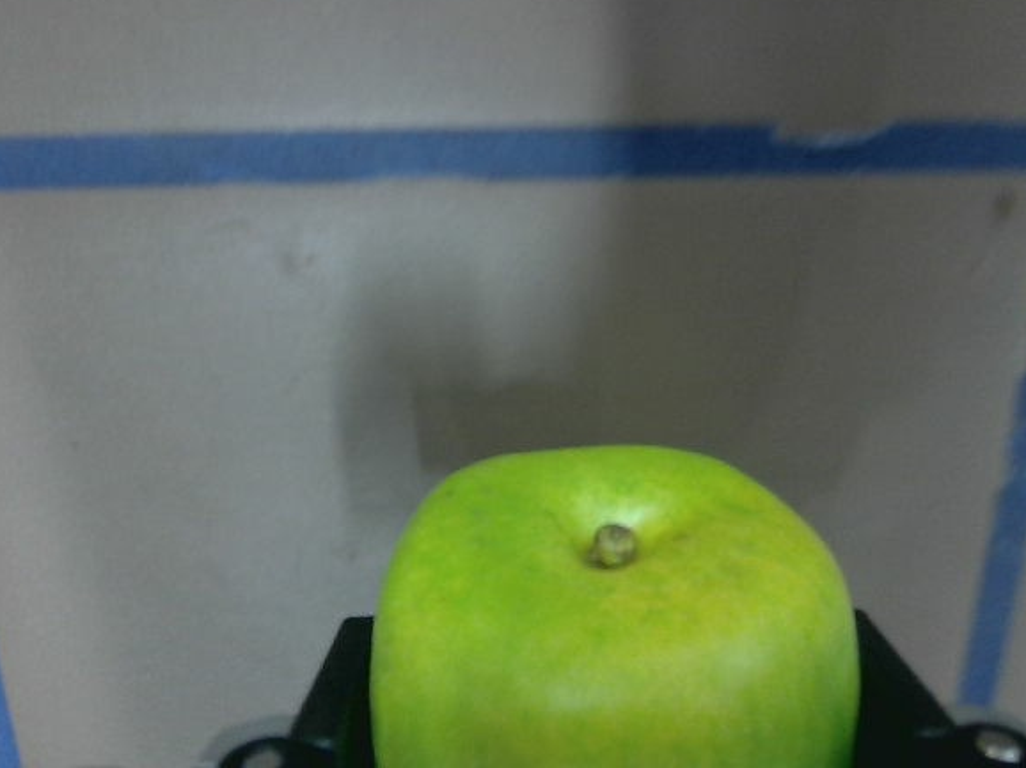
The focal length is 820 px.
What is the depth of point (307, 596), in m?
0.183
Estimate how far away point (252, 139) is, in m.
0.152
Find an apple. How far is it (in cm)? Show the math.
Pixel: (595, 607)
Opposite edges: (380, 606), (851, 606)
Apparent size = 851 - 380 = 471 px
True size ≈ 7.6 cm
Depth = focal length * true size / apparent size = 820 * 7.6 / 471 = 13.2 cm
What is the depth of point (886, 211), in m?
0.161
